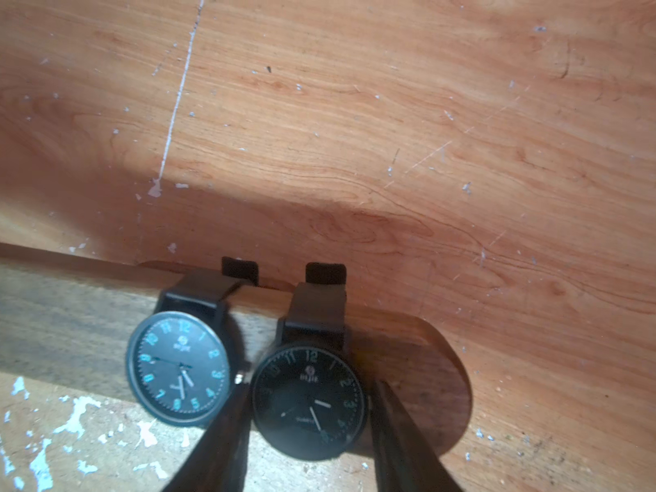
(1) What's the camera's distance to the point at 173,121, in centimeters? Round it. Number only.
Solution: 23
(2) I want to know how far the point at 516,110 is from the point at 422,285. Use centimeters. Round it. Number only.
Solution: 15
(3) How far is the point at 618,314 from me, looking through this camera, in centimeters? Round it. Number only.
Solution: 19
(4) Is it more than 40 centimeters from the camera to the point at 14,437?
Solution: Nope
